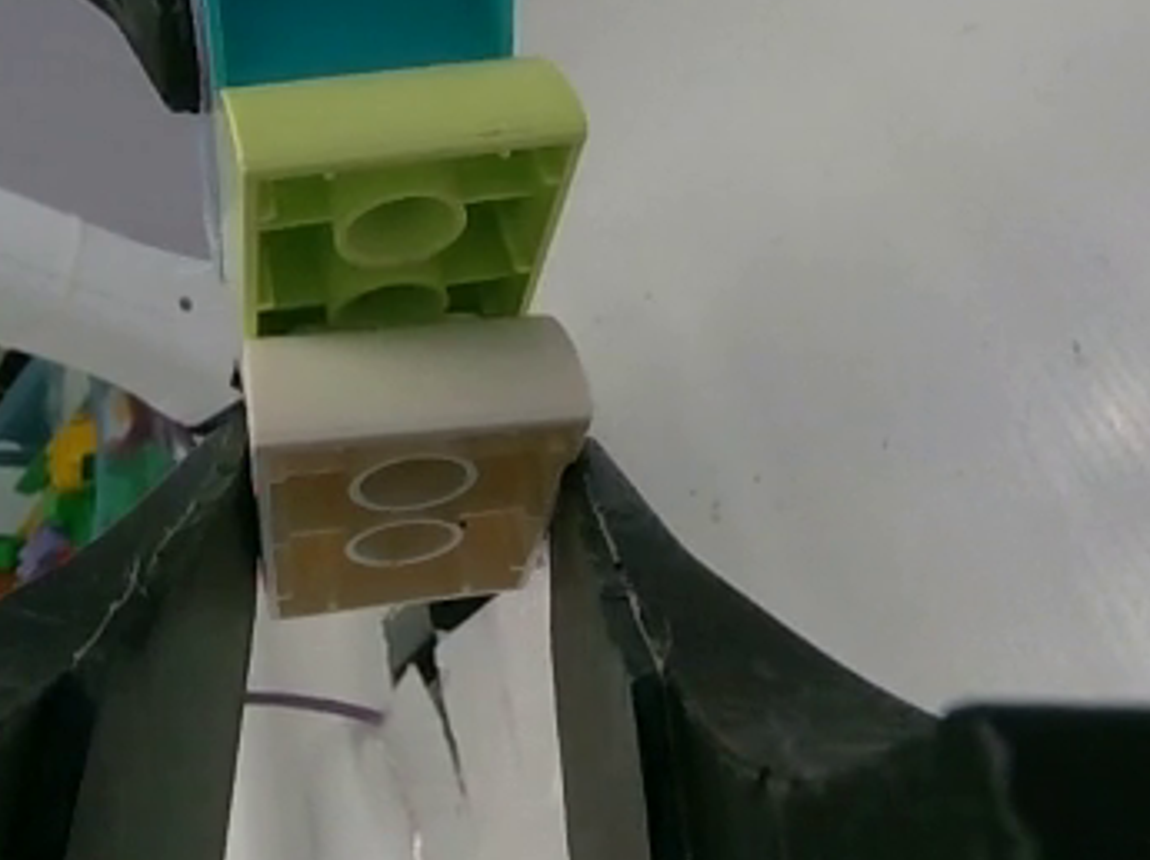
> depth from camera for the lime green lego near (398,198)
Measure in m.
0.121 m.
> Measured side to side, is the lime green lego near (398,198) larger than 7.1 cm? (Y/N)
N.
